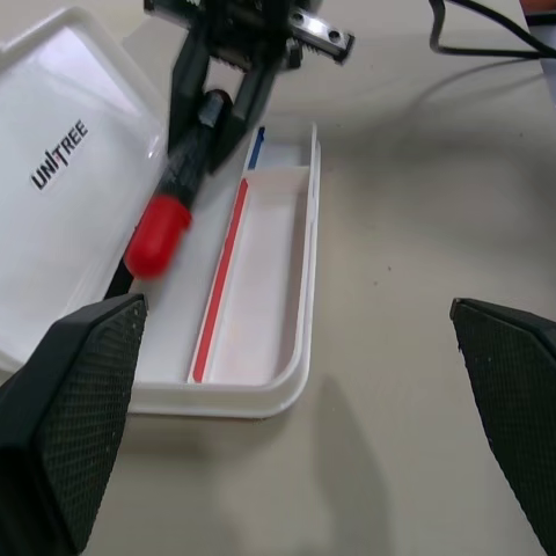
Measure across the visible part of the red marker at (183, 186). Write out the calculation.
Real size ≈ 1.8 cm
Edge pixels: (161, 176), (197, 192)
Size in pixels = √((197 − 161)² + (192 − 176)²) = 39 px
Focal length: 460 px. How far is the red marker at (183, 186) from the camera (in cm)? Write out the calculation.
Distance from the camera = focal length × real size / size in pixels = 460 × 1.8 / 39 = 21.2 cm
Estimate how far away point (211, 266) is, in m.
0.217
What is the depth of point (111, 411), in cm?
8.1
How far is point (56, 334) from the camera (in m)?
0.074
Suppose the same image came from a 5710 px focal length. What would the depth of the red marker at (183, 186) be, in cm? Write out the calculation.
Distance from the camera = focal length × real size / size in pixels = 5710 × 1.8 / 39 = 263.5 cm
